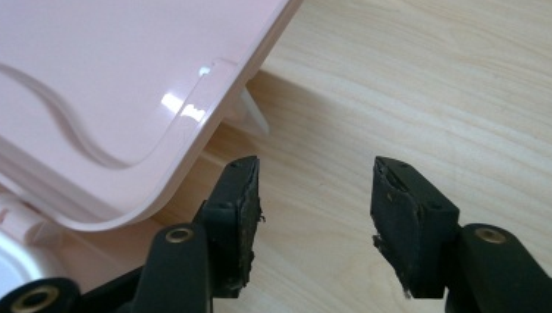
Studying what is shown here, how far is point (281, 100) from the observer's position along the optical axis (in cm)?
23.3

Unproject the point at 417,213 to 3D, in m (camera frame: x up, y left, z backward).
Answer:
(-0.013, -0.033, -0.072)

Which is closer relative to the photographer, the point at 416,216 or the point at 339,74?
the point at 416,216

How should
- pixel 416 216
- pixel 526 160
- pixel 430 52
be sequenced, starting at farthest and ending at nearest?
1. pixel 430 52
2. pixel 526 160
3. pixel 416 216

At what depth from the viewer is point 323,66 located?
0.232 meters

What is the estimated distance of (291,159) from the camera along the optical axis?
0.223 meters

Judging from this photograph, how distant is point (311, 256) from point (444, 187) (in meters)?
0.096

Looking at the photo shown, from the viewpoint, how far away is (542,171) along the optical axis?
0.191m

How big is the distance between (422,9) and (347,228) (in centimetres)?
16.6

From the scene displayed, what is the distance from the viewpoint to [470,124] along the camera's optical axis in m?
0.205

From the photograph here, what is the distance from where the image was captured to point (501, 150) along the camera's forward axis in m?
0.198

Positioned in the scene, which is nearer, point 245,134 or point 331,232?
point 331,232

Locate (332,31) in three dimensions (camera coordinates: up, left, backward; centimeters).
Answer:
(9.3, -4.2, -23.7)

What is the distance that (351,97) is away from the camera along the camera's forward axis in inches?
8.80

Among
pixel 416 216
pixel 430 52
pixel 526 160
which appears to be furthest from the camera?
pixel 430 52

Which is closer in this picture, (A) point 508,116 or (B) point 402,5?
(A) point 508,116

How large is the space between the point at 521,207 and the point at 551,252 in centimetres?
2.9

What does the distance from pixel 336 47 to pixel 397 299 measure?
0.175 m

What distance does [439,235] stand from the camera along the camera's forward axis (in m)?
0.070

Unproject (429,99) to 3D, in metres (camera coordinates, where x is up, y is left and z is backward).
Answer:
(0.039, -0.105, -0.213)

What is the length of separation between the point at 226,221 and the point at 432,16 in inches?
8.96

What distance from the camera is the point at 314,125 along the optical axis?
0.736 ft
